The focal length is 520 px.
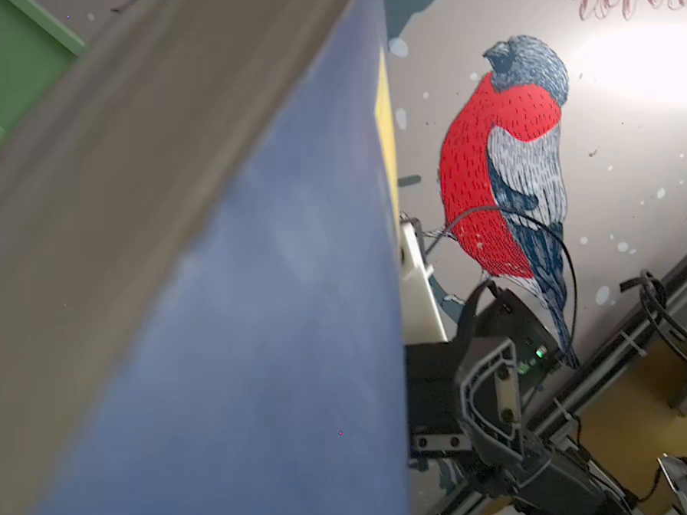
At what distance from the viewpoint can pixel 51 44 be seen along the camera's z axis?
37.8 centimetres

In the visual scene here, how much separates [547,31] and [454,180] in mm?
193

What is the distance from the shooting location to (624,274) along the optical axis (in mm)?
755

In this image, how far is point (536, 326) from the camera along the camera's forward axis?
371 mm

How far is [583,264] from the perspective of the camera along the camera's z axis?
745 mm

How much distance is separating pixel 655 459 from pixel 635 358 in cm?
21.3

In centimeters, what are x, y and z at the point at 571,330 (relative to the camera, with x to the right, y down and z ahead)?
(34.6, 10.7, 77.6)

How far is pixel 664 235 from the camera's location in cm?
73.9

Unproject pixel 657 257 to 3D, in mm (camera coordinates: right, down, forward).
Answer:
(454, 4, 750)

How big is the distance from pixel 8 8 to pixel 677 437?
3.504ft

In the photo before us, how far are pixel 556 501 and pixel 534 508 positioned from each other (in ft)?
0.16

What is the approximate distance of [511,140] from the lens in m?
0.69

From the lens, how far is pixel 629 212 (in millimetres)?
725

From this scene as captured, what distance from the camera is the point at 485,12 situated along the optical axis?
2.111 ft

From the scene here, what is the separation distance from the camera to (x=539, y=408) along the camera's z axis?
810 mm

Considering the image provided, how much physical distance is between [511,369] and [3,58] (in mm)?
394

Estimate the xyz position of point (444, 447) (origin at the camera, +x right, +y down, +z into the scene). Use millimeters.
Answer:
(63, 111, 311)
